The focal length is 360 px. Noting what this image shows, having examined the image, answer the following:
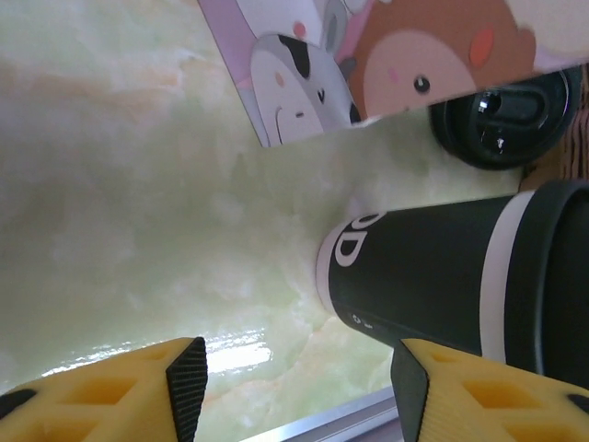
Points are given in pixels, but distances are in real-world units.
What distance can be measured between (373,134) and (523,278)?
140mm

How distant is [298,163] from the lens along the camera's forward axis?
0.188 metres

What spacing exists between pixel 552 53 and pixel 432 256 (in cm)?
7.4

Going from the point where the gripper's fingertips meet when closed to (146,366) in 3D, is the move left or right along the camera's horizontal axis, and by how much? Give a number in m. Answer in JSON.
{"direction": "left", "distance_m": 0.031}

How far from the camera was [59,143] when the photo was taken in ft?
0.410

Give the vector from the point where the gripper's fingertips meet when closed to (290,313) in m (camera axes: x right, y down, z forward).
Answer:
(-0.003, 0.018, 0.092)

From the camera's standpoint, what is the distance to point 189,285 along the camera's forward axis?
0.154 meters

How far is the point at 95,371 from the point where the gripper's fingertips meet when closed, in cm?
4.7

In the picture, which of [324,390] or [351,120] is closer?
[351,120]

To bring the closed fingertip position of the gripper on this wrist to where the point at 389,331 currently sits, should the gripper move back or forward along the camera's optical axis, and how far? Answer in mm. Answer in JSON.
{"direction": "forward", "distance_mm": 59}

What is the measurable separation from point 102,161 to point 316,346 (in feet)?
0.456

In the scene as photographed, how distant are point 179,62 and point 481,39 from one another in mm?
114

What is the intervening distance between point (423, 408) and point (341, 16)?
109 mm

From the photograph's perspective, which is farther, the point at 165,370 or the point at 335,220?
the point at 335,220

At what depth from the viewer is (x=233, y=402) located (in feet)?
0.549

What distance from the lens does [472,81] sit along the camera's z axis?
9.5 centimetres

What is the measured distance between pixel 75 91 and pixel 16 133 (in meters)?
0.024

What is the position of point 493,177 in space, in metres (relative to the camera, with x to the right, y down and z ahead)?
(0.178, -0.039, 0.322)

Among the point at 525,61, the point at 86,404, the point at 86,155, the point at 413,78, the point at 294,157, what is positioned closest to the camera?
the point at 86,404

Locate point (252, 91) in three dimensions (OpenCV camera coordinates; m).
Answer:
(-0.019, -0.057, 0.160)

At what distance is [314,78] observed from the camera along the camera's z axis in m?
0.132

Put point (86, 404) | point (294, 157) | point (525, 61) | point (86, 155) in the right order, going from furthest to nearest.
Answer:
point (294, 157) → point (86, 155) → point (525, 61) → point (86, 404)

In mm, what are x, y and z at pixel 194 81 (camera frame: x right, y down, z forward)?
(-43, -59, 154)

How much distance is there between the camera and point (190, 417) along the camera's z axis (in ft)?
0.274

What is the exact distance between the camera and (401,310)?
0.142m

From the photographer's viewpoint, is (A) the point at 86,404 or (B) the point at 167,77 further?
(B) the point at 167,77

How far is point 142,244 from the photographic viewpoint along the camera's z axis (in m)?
0.142
